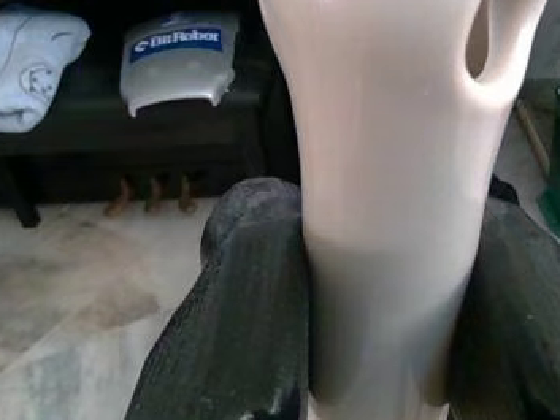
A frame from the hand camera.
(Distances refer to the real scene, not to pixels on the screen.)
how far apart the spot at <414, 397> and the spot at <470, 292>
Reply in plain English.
Straight-line distance, the spot at <414, 397> to the spot at <470, 292>: 2 centimeters.

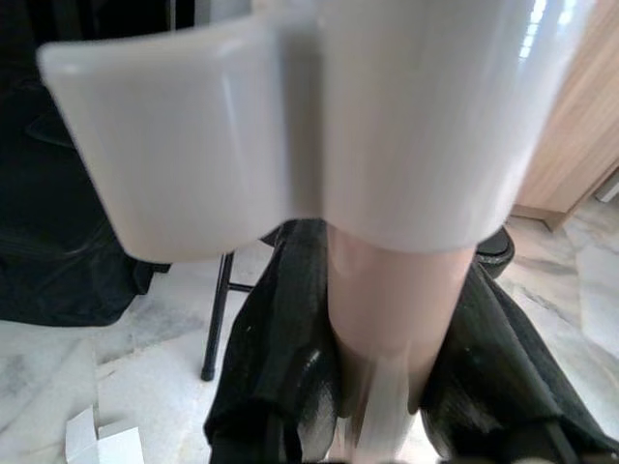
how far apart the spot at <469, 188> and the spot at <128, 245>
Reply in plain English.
Straight-line distance, the spot at <469, 188> to the spot at <128, 245>: 6 centimeters.

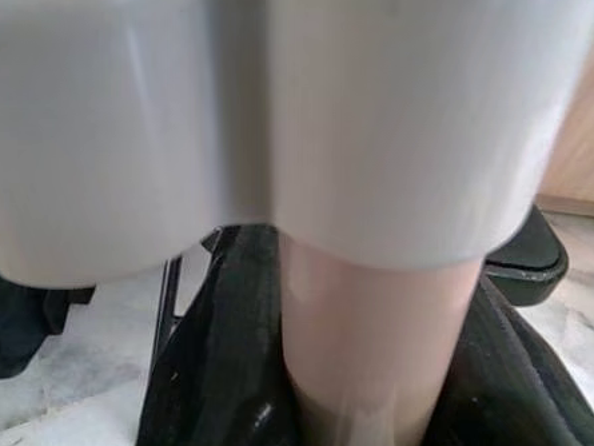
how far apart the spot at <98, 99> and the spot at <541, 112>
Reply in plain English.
Straight-line distance, the spot at <98, 99> to the spot at <541, 112>: 4 centimeters.

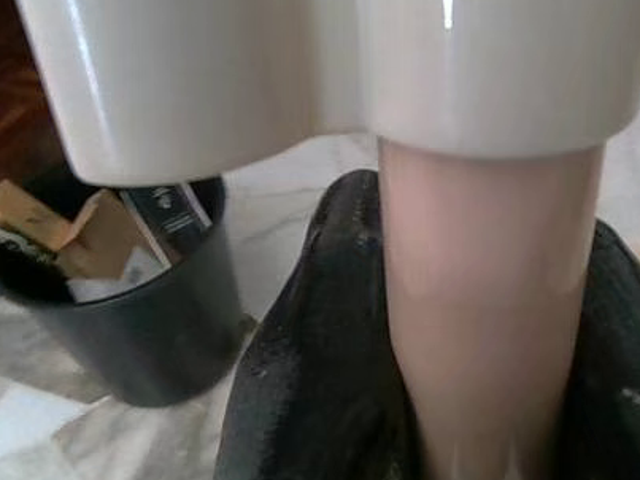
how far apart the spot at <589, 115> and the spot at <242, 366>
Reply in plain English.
Straight-line distance, the spot at <589, 115> to the spot at <242, 366>: 4 centimeters.

